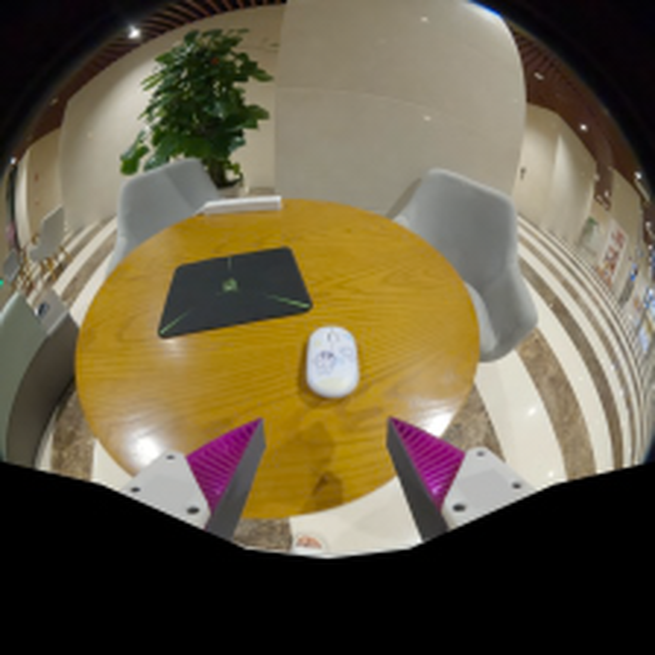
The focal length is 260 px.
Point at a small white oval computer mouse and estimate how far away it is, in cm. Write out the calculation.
Location: (331, 366)
Edges: (308, 362), (358, 362)
Size in the image = 358 − 308 = 50 px
True size ≈ 5.7 cm
Distance from the camera = focal length × true size / size in the image = 260 × 5.7 / 50 = 29.6 cm
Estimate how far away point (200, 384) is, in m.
0.283
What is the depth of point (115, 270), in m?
0.453
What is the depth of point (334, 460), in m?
0.235
